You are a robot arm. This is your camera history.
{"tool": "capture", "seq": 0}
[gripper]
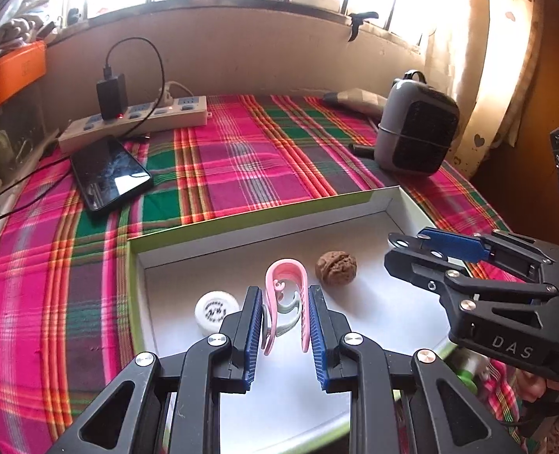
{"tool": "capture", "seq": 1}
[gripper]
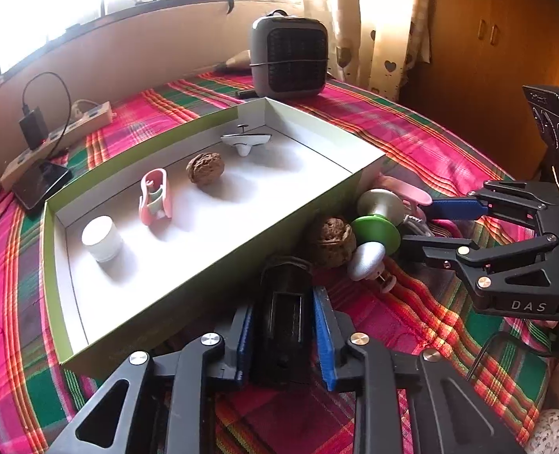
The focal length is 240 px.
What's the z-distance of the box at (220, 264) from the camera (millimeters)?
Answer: ~102 millimeters
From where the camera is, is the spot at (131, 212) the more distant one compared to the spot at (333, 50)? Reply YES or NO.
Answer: NO
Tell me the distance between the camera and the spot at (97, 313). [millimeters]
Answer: ~109 millimeters
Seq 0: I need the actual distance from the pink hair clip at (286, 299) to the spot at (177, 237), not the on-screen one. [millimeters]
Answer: ~85 millimeters
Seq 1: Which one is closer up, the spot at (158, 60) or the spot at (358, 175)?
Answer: The spot at (358, 175)
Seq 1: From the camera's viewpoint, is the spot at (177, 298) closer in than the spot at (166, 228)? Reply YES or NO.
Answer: YES
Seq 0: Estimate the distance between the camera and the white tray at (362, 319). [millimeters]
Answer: ~158 millimeters
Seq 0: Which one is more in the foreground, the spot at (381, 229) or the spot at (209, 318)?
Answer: The spot at (209, 318)
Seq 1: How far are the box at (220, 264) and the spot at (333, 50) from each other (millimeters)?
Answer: ~562 millimeters
